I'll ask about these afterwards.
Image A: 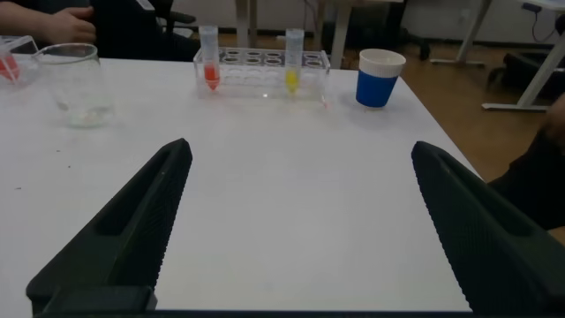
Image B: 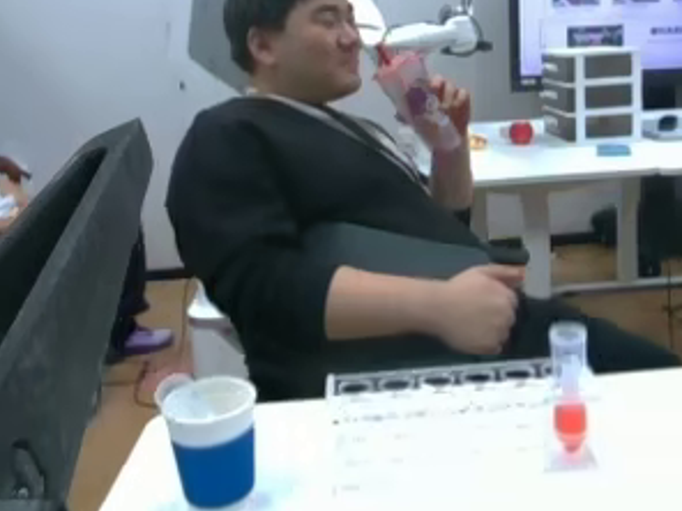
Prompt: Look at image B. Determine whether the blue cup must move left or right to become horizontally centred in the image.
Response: right

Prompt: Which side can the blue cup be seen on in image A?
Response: right

